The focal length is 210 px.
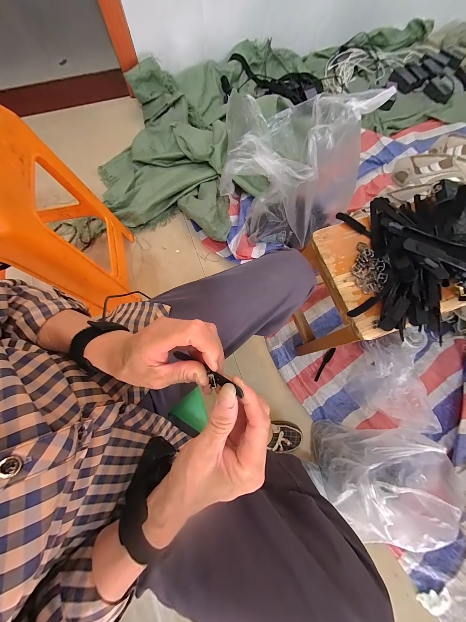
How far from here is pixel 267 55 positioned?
98.6 cm

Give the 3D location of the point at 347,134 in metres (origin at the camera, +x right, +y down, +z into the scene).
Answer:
(0.252, -0.387, 0.457)

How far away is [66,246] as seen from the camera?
430 millimetres

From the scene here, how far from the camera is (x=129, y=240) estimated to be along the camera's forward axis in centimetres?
82.0

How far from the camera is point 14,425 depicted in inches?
5.98

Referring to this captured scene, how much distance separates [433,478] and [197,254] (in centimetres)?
96.7

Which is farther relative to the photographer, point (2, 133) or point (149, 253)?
point (149, 253)

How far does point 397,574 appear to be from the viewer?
61.8 centimetres

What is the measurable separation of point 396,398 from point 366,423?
0.144 m

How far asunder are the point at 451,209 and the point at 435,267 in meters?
0.141

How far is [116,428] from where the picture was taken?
0.811 ft

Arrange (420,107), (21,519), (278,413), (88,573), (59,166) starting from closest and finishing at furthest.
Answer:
(21,519)
(88,573)
(59,166)
(278,413)
(420,107)

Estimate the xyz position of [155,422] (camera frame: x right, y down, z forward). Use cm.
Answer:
(-10.7, 15.3, 29.6)

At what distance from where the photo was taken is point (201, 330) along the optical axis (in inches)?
6.88

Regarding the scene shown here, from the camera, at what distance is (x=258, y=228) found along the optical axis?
2.307 feet

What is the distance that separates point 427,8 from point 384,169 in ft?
3.437

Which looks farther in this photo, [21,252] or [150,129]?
[150,129]

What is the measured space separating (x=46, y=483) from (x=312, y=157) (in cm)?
66.1

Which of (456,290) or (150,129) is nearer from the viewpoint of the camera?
(456,290)

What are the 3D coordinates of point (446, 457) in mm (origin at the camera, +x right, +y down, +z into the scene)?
(553, 377, 554)

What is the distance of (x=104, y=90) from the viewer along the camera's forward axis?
1030 millimetres

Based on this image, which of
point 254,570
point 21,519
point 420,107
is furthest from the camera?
point 420,107

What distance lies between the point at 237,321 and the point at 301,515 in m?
0.287
